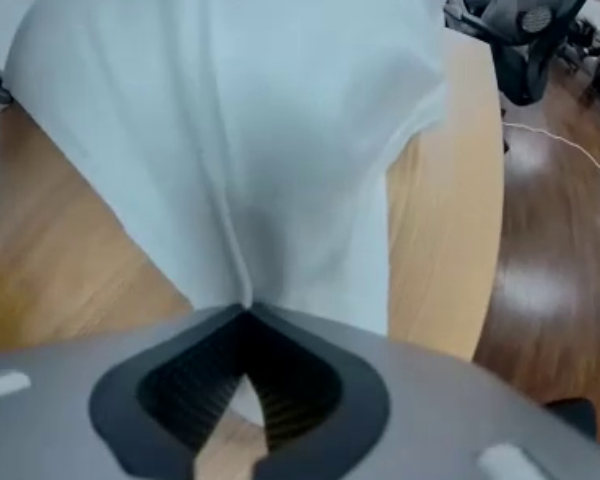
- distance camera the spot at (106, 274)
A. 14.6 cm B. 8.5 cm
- A
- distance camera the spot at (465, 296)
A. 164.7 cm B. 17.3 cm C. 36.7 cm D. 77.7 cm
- B
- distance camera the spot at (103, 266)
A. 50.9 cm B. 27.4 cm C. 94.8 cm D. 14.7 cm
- D
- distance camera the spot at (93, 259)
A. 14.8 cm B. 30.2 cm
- A
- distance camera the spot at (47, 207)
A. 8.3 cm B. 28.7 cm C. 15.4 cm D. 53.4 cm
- C
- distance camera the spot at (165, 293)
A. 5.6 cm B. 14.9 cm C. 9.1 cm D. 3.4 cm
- B
